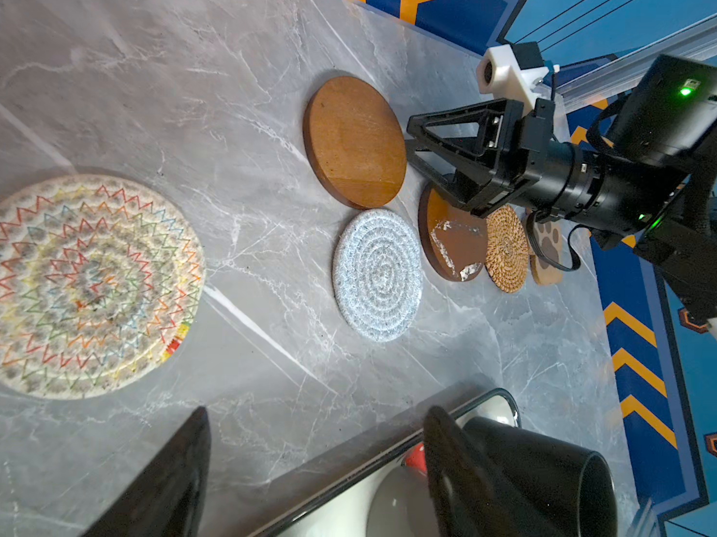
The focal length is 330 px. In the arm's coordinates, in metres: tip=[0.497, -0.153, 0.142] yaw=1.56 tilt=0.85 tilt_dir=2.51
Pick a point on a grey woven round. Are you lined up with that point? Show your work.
Grey woven round: at (377, 253)
Spot straight below the gripper: (200, 368)
Gap right in the image ≈ 0.141 m
Gap up in the image ≈ 0.076 m
Image right, in the arm's axes = (cos(yaw), sin(yaw)) = (cos(1.56), sin(1.56)) = (0.011, 1.000)
Image up, in the arm's axes = (-sin(yaw), cos(yaw)) = (-1.000, 0.011)
Move = gap right × image right + gap up × image up = 0.141 × (0.011, 1.000) + 0.076 × (-1.000, 0.011) = (-0.074, 0.142) m
Goal = tip + move = (0.497, -0.153) + (-0.074, 0.142) = (0.423, -0.011) m
Length of the move = √((-0.074)² + 0.142²) = 0.160 m
Lined up (within 0.02 m)? 0.160 ≥ 0.02, so no
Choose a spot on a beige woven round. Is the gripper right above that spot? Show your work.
Beige woven round: at (506, 248)
Spot straight below the gripper: (200, 368)
Gap right in the image ≈ 0.369 m
Gap up in the image ≈ 0.102 m
Image right, in the arm's axes = (cos(yaw), sin(yaw)) = (cos(1.56), sin(1.56)) = (0.011, 1.000)
Image up, in the arm's axes = (-sin(yaw), cos(yaw)) = (-1.000, 0.011)
Move = gap right × image right + gap up × image up = 0.369 × (0.011, 1.000) + 0.102 × (-1.000, 0.011) = (-0.098, 0.370) m
Goal = tip + move = (0.497, -0.153) + (-0.098, 0.370) = (0.399, 0.217) m
Length of the move = √((-0.098)² + 0.370²) = 0.383 m
Lined up (within 0.02 m)? 0.383 ≥ 0.02, so no
